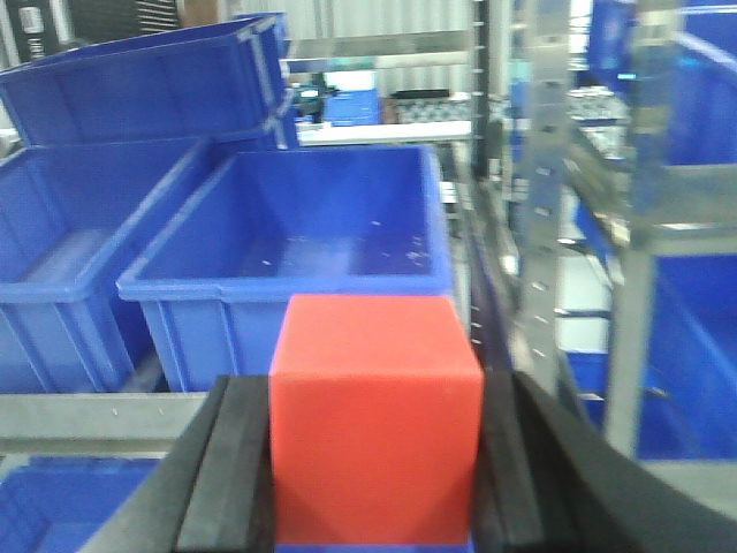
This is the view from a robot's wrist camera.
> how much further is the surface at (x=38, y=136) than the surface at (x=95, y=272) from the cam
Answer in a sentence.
Measured from the camera, the surface at (x=38, y=136) sits behind the surface at (x=95, y=272) by 41.7 cm.
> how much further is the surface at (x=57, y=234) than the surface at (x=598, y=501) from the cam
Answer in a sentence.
Measured from the camera, the surface at (x=57, y=234) sits behind the surface at (x=598, y=501) by 99.2 cm.
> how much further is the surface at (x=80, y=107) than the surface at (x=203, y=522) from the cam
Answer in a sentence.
Measured from the camera, the surface at (x=80, y=107) sits behind the surface at (x=203, y=522) by 92.6 cm.
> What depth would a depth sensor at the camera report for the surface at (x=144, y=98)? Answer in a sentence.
The camera sees the surface at (x=144, y=98) at a depth of 97.0 cm.
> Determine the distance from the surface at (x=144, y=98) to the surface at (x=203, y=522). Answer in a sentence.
The distance separating the surface at (x=144, y=98) and the surface at (x=203, y=522) is roughly 101.2 cm.
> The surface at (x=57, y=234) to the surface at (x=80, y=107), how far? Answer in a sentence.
The distance from the surface at (x=57, y=234) to the surface at (x=80, y=107) is 23.9 cm.
